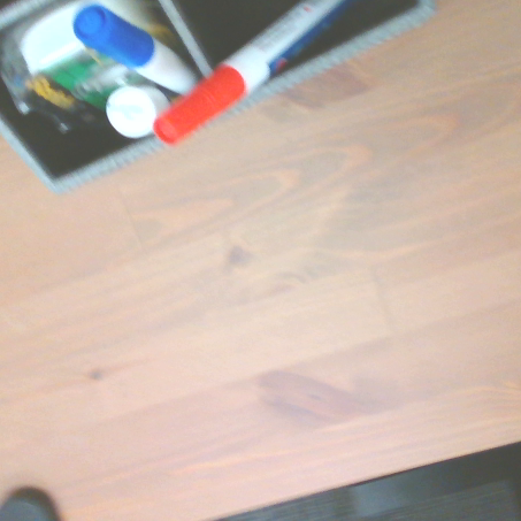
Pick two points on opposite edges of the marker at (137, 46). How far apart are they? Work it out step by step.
Real size ≈ 1.1 cm
Edge pixels: (126, 66), (146, 32)
Size in the image = √((146 - 126)² + (66 - 32)²) = 39 px
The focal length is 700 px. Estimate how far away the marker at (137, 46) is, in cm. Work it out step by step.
Depth = focal length · real size / size in the image = 700 · 1.1 / 39 = 19.7 cm
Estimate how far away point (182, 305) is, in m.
0.40
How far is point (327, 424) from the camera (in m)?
0.41
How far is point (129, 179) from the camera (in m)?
0.38
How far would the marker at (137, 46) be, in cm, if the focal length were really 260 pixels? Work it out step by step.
Depth = focal length · real size / size in the image = 260 · 1.1 / 39 = 7.3 cm
